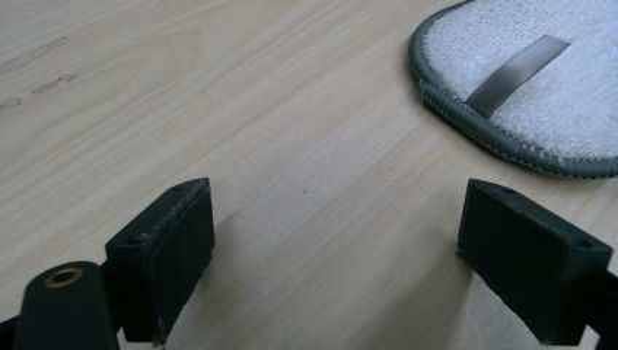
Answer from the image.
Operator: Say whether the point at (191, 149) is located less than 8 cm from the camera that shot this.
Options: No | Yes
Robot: No
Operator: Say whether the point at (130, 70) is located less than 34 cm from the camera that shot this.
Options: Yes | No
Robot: Yes
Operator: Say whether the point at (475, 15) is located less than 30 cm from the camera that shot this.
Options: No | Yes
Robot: Yes
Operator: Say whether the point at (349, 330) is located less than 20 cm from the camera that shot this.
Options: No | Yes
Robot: Yes
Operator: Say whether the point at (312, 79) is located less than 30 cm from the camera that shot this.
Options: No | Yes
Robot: Yes
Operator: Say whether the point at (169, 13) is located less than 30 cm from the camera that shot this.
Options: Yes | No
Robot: Yes
